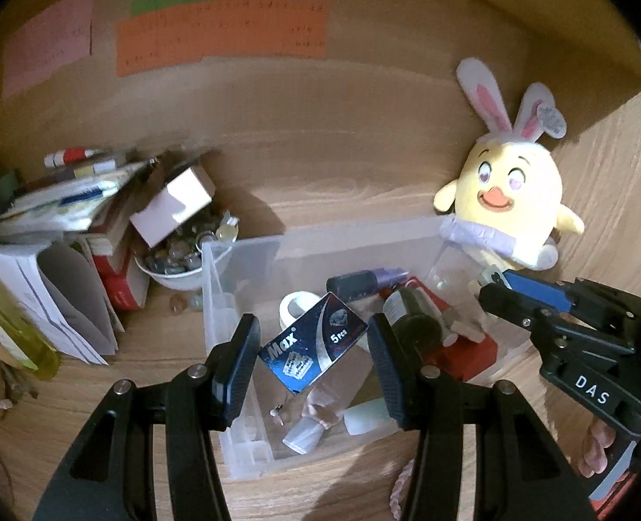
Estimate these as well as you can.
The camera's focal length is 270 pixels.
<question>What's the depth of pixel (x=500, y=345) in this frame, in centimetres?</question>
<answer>22.7 cm.</answer>
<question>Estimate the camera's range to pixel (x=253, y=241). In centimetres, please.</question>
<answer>20.2 cm.</answer>
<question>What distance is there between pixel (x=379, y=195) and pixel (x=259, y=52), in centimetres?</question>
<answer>22.9 cm.</answer>
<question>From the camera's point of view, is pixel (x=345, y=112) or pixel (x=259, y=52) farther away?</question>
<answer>Pixel (x=345, y=112).</answer>
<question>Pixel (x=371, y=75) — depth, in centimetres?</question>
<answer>22.9 cm.</answer>
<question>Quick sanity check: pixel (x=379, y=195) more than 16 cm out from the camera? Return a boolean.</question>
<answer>True</answer>
